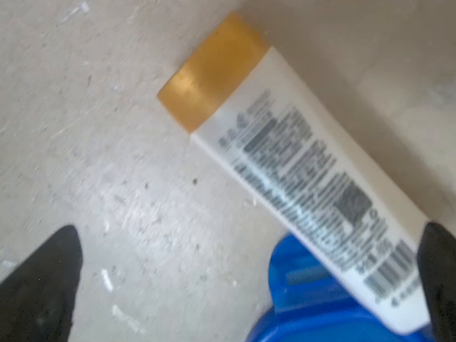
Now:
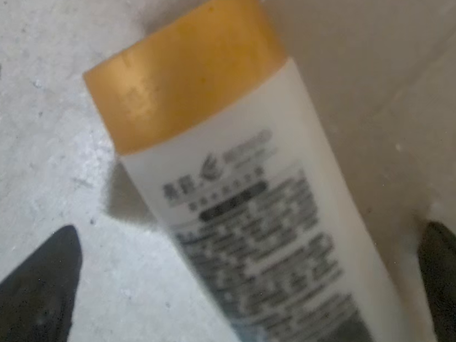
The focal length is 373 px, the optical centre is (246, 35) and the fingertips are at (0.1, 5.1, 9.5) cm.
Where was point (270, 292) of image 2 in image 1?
[296, 183]
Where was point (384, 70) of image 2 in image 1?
[341, 73]
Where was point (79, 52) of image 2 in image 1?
[145, 67]
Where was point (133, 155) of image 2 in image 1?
[196, 131]
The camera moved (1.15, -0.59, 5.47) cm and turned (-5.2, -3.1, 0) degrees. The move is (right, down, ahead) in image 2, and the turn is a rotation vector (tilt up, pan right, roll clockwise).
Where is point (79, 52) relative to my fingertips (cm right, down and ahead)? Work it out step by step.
Same point in image 1: (145, 67)
Lens distortion: small
Corrected for the turn = (145, 67) rotated by (5.2, 3.1, 0) degrees = (167, 33)
Shift in x = 167 - 79 = 88 px
Pixels from centre = 167 - 246 = -79 px
Depth = (focal length · move right - pixels from centre · move ahead) / shift = (373 · 1.15 - (-79) · 5.47) / 88 = (428.95 - (-432.13)) / 88 = 861.08 / 88 = 9.8 cm
Right of the camera = (x - centre x) · depth / focal length = (79 - 246) · 9.8 / 373 = -4.4 cm
Down from the camera = (y - centre y) · depth / focal length = (52 - 35) · 9.8 / 373 = 0.4 cm
From the fingertips = (right, down, depth) - fingertips = (-4.4, 0.4, 9.8) - (0.1, 5.1, 9.5) = (-4.5, -4.7, 0.3) cm
Between the fingers? no
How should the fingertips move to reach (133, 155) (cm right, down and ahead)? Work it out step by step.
Same point in image 1: (196, 131)
Lens distortion: small
Corrected for the turn = (196, 131) rotated by (5.2, 3.1, 0) degrees = (217, 95)
Shift in x = 217 - 133 = 84 px
Pixels from centre = 217 - 246 = -29 px
Depth = (focal length · move right - pixels from centre · move ahead) / shift = (373 · 1.15 - (-29) · 5.47) / 84 = (428.95 - (-158.63)) / 84 = 587.58 / 84 = 7.0 cm
Right of the camera ≈ -2.1 cm
Down from the camera ≈ 2.1 cm
From the fingertips = (right, down, depth) - fingertips = (-2.1, 2.1, 7.0) - (0.1, 5.1, 9.5) = (-2.2, -3.0, -2.5) cm
Between the fingers? no
